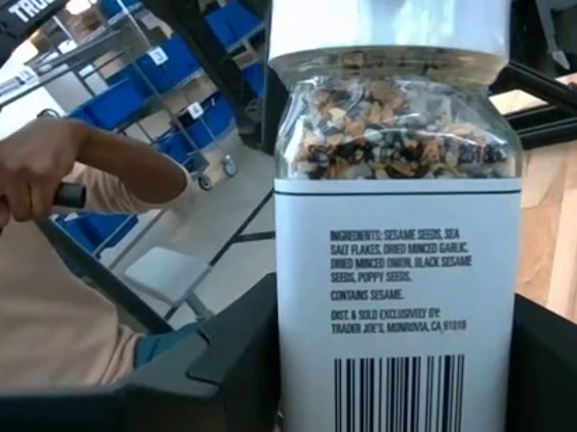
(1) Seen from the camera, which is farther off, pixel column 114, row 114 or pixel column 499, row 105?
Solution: Pixel column 114, row 114.
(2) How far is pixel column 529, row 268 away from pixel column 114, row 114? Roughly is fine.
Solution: 139 inches.
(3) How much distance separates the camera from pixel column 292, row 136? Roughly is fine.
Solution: 3 inches.
